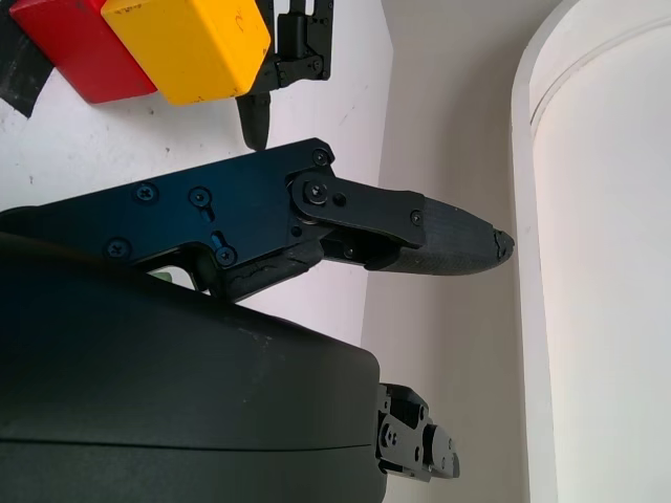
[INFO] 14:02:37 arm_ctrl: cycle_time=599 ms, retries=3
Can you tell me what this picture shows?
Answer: It shows a close-up of black robotic gripper parts with a yellow block and a red block at the top left, against a white surface and a pale curved edge on the right.
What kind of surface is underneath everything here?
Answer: A plain white surface
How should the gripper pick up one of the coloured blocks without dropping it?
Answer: Close the fingers evenly on two opposite flat sides and lift it slowly.
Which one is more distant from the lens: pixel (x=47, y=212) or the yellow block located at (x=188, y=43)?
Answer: The yellow block located at (x=188, y=43)
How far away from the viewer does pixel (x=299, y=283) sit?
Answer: 18.8 inches
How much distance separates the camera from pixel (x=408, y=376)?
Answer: 26.7 inches
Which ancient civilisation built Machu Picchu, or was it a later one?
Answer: Machu Picchu was built by the Inca in the 15th century, so it is later than the ancient era.
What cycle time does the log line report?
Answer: 599 ms
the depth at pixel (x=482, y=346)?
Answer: 26.7 inches
